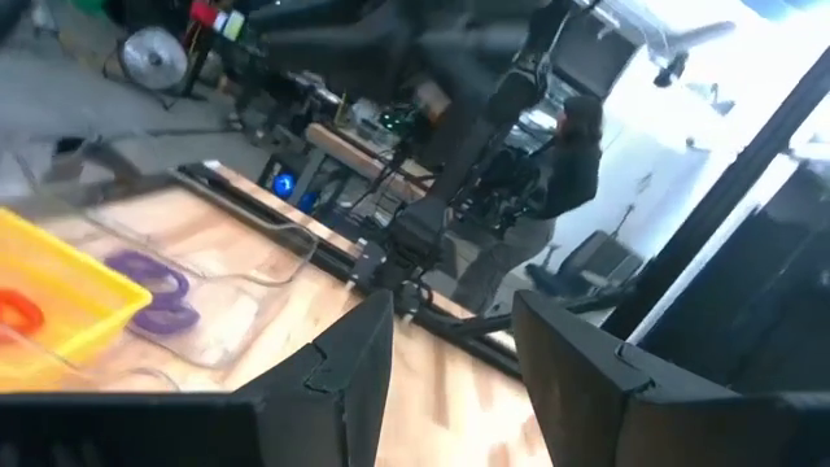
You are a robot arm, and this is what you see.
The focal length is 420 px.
How much reach is still needed along the approach axis to get level with the red-orange keychain at (21, 315)? -> 0.173 meters
Aligning with the red-orange keychain at (21, 315). Lateral correction? Vertical correction? -> left 0.305 meters; down 0.105 meters
Could you tell me how far to the left or right the yellow tray at (87, 299) is from the fingers? -> left 0.272 meters
Tool tip moves 0.08 meters along its heading. Still short of the yellow tray at (87, 299) afterwards? True or false? -> true
